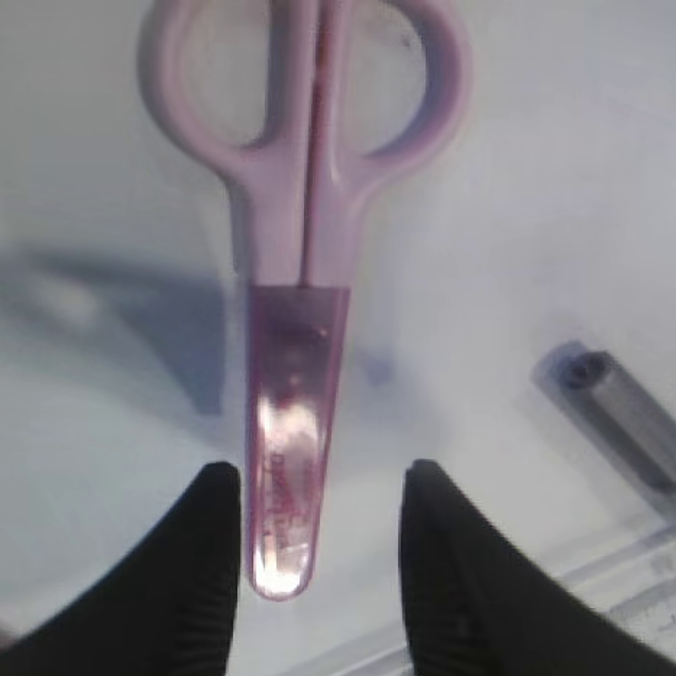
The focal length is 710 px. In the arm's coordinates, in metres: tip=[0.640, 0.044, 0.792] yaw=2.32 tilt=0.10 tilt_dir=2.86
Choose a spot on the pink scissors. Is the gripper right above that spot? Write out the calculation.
Pink scissors: pixel (306, 187)
Where the gripper would land: (312, 450)
Offset right in the image ≈ -0.001 m
Offset up in the image ≈ 0.052 m
Image right, in the arm's axes = (cos(yaw), sin(yaw)) = (cos(2.32), sin(2.32)) = (-0.681, 0.732)
Image up, in the arm's axes = (-sin(yaw), cos(yaw)) = (-0.732, -0.681)
Move = offset right × image right + offset up × image up = -0.001 × (-0.681, 0.732) + 0.052 × (-0.732, -0.681) = (-0.037, -0.036) m
Target = tip + move = (0.640, 0.044) + (-0.037, -0.036) = (0.603, 0.008) m
Length of the move = √((-0.037)² + (-0.036)²) = 0.052 m
Lined up (within 0.02 m)? 0.052 ≥ 0.02, so no
